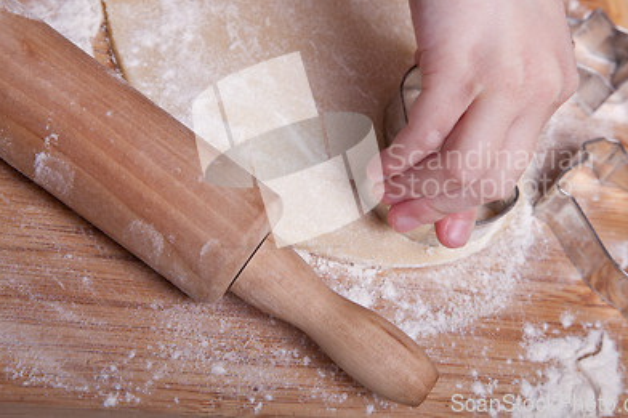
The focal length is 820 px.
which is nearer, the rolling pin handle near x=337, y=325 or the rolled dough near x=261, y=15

rolling pin handle

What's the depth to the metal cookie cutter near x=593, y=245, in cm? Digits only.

34.5

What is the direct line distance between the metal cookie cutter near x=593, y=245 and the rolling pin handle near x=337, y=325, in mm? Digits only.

121

